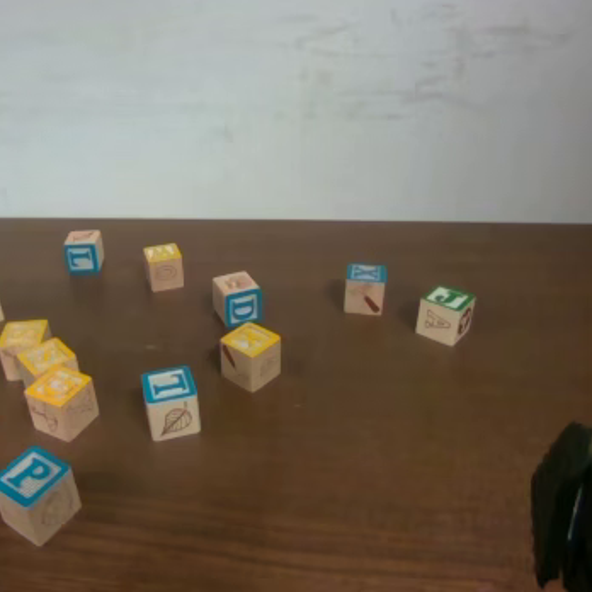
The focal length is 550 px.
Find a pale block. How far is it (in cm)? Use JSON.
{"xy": [33, 489], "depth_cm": 27.0}
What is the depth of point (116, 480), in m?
0.311
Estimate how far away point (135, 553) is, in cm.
27.0
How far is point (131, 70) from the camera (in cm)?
56.4
